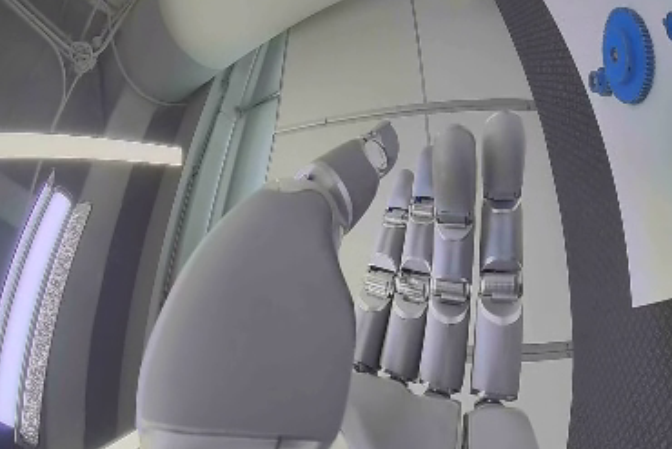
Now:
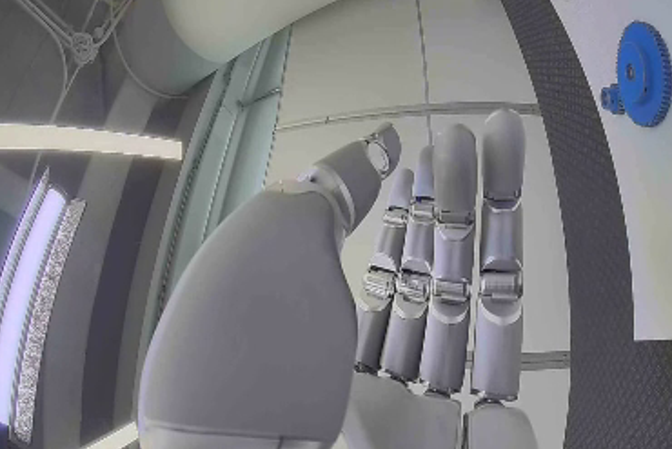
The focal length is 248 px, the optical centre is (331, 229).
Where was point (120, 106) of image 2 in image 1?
[119, 114]
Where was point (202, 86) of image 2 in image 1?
[201, 93]
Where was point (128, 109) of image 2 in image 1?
[127, 117]
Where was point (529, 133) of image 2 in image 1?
[528, 133]
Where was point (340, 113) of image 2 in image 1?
[338, 115]
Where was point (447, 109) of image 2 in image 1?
[444, 107]
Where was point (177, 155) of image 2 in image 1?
[176, 161]
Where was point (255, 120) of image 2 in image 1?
[254, 125]
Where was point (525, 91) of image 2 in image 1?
[521, 88]
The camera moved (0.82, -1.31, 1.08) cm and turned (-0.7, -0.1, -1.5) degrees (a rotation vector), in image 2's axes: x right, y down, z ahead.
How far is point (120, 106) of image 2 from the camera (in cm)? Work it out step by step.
Match in image 1: (119, 114)
Lens distortion: too large to triangulate
Estimated depth ≈ 138.7 cm
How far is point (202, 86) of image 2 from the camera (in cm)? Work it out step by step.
Match in image 1: (201, 93)
Lens distortion: too large to triangulate
Estimated depth ≈ 168.6 cm
